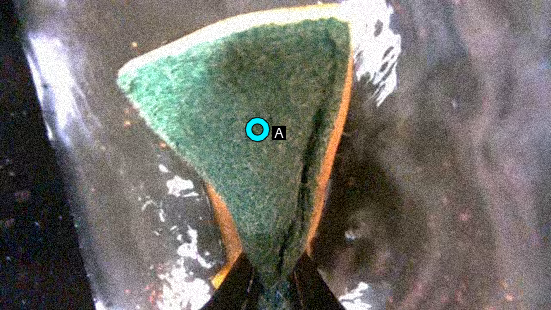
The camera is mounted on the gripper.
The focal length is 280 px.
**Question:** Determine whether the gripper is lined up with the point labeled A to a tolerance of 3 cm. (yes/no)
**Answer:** No.

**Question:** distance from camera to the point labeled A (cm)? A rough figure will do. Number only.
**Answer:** 8

